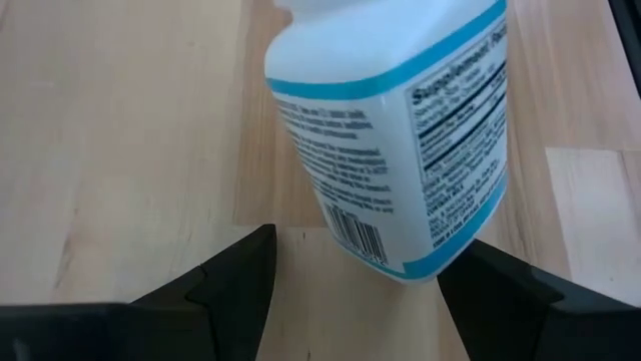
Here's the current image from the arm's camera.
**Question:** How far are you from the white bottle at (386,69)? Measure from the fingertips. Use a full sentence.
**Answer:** Right now, the white bottle at (386,69) is 2.7 in from the gripper tips.

